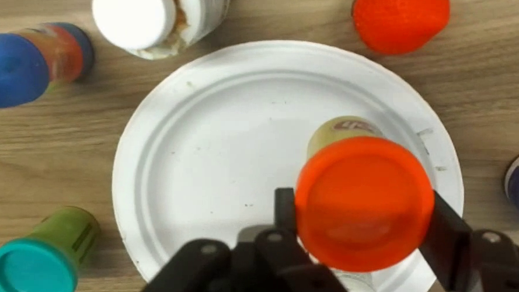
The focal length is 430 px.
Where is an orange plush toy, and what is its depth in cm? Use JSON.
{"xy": [401, 8], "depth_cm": 19.6}
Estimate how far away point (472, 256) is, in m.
0.115
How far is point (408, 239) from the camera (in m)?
0.150
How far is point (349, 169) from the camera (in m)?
0.144
